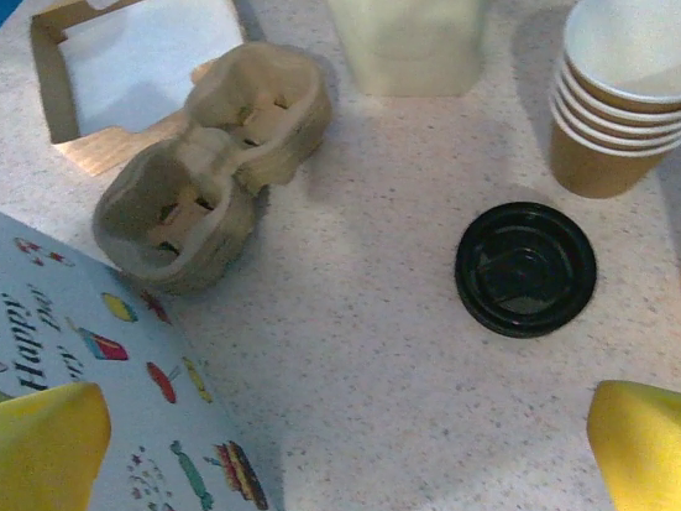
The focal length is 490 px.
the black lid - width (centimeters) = 9.0
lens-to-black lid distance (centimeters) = 33.3
